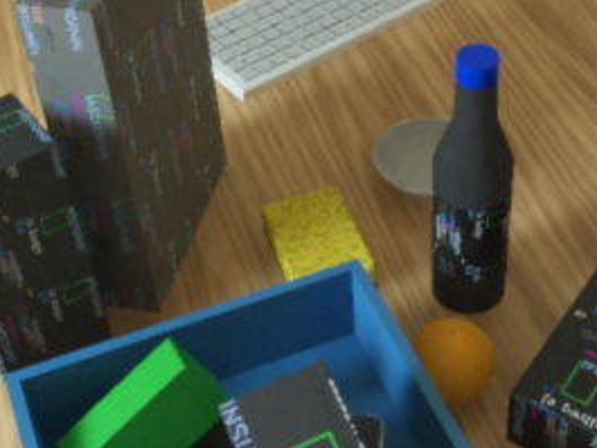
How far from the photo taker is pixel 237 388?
88.5cm

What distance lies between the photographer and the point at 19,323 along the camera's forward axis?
2.796 feet

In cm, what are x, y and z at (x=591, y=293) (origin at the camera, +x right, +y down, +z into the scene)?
(21.8, 5.2, 85.5)

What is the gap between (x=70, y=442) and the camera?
2.624ft

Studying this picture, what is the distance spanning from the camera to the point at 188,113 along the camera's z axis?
953mm

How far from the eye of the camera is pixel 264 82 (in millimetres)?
1137

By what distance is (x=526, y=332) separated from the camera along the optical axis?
905 mm

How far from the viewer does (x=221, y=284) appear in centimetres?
96.6

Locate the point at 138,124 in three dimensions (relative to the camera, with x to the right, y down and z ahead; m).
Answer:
(-0.113, -0.071, 0.852)

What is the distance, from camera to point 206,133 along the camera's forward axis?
1.004 m

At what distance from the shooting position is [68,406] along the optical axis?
84.9 centimetres

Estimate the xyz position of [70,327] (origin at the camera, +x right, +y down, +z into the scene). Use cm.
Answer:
(-16.6, 7.6, 88.5)
